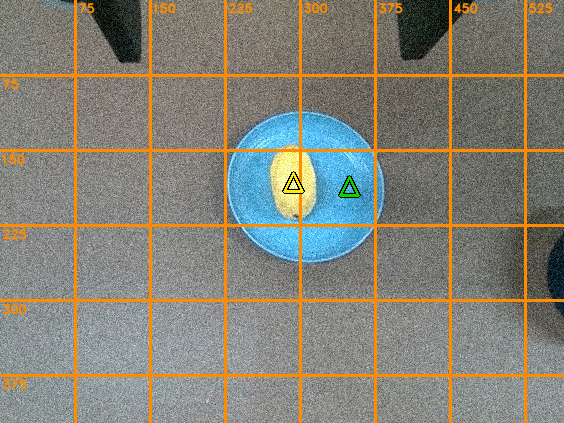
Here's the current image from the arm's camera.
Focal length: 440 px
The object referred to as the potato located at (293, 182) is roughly nine centimetres long.
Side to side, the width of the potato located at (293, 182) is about five centimetres.
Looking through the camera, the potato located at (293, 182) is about fifty centimetres away.
